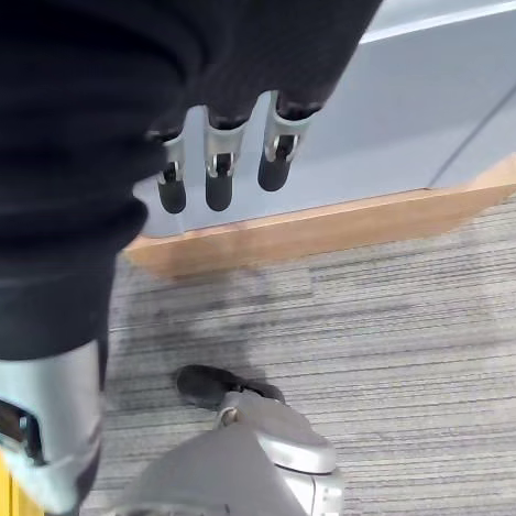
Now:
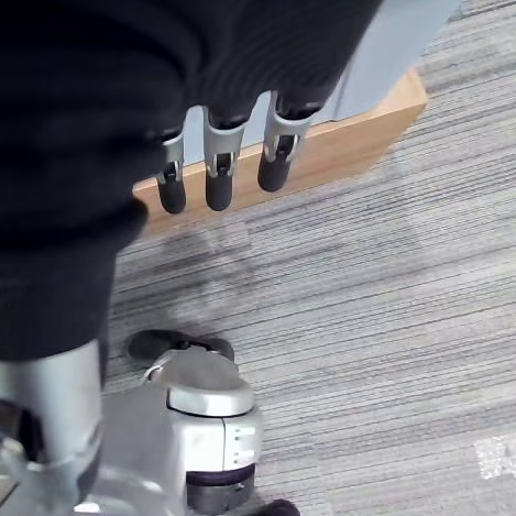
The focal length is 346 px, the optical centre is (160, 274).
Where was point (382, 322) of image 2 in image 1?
[447, 393]
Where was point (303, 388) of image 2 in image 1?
[355, 451]
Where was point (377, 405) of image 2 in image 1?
[435, 480]
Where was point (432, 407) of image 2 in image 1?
[493, 490]
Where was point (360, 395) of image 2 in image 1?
[417, 467]
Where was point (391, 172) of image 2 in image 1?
[468, 238]
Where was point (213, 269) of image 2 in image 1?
[271, 312]
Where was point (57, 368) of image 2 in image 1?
on the gripper
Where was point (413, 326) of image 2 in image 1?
[479, 400]
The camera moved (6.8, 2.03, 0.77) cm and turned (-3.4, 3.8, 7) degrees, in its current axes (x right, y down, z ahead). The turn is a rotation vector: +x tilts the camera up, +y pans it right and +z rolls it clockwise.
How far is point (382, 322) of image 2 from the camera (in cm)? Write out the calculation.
Match in image 1: (447, 393)
Lens distortion: small
Corrected for the turn = (447, 393) rotated by (3.4, -3.8, -7) degrees = (417, 333)
Disparity in x = 417 - 382 = 35 px
Pixels from centre = 417 - 160 = 257 px
Depth = (focal length × move right - pixels from centre × move ahead) / disparity = (346 × 6.8 - 257 × 0.77) / 35 = (2352.8 - 197.89) / 35 = 2154.91 / 35 = 61.6 cm
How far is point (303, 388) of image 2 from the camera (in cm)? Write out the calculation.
Match in image 1: (355, 451)
Lens distortion: small
Corrected for the turn = (355, 451) rotated by (3.4, -3.8, -7) degrees = (339, 398)
Disparity in x = 339 - 303 = 36 px
Pixels from centre = 339 - 160 = 179 px
Depth = (focal length × move right - pixels from centre × move ahead) / disparity = (346 × 6.8 - 179 × 0.77) / 36 = (2352.8 - 137.83) / 36 = 2214.97 / 36 = 61.5 cm
